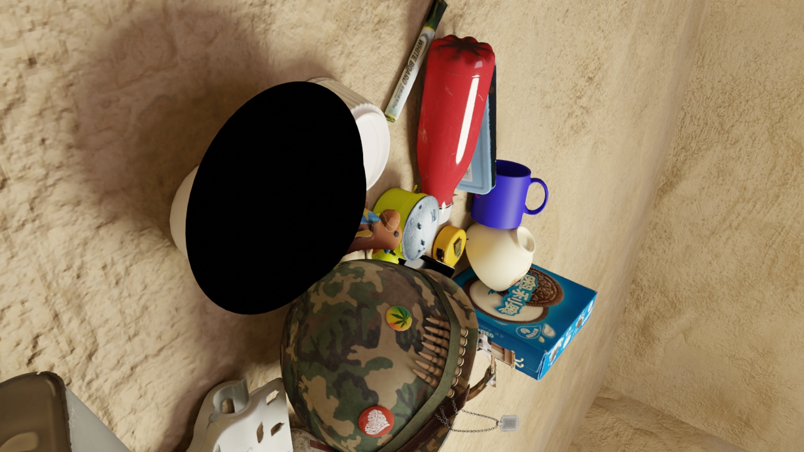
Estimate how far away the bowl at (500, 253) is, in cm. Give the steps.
Edges: (465, 250), (535, 250)
Physical size ≈ 10.9 cm
Size in pixels = 535 - 465 = 70 px
Focal length ≈ 580 px
Depth = focal length · physical size / size in pixels = 580 · 10.9 / 70 = 90.3 cm
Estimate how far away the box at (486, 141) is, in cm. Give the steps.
Edges: (495, 66), (457, 190)
Physical size ≈ 16.9 cm
Size in pixels = √((495 - 457)² + (190 - 66)²) = 130 px
Depth = focal length · physical size / size in pixels = 580 · 16.9 / 130 = 75.4 cm
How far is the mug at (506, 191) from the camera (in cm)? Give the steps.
Edges: (527, 167), (487, 227)
Physical size ≈ 11.0 cm
Size in pixels = √((527 - 487)² + (227 - 167)²) = 72 px
Depth = focal length · physical size / size in pixels = 580 · 11.0 / 72 = 88.6 cm
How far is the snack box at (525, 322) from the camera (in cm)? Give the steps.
Edges: (453, 279), (573, 338)
Physical size ≈ 21.8 cm
Size in pixels = √((573 - 453)² + (338 - 279)²) = 134 px
Depth = focal length · physical size / size in pixels = 580 · 21.8 / 134 = 94.4 cm
